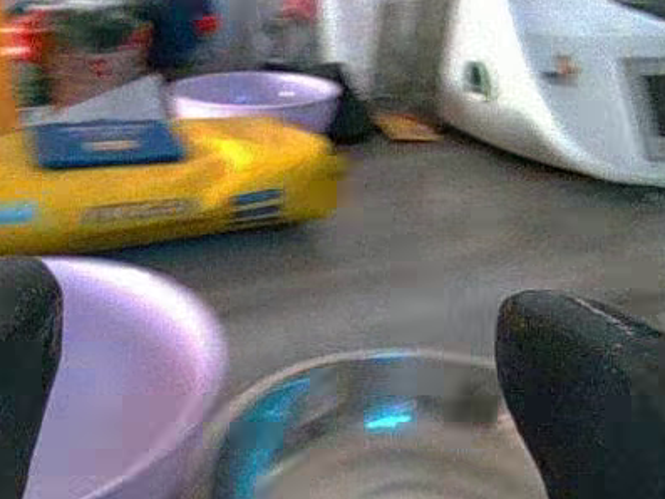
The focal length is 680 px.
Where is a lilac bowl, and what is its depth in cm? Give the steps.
Position in the image: (257, 86)
Edge pixels: (169, 88), (336, 106)
Apparent span = √((336 − 169)² + (106 − 88)²) = 168 px
Physical span ≈ 14.3 cm
Distance = focal length × physical span / apparent span = 680 × 14.3 / 168 = 57.9 cm
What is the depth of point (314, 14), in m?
0.648
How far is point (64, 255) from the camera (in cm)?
38.1
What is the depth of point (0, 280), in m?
0.090
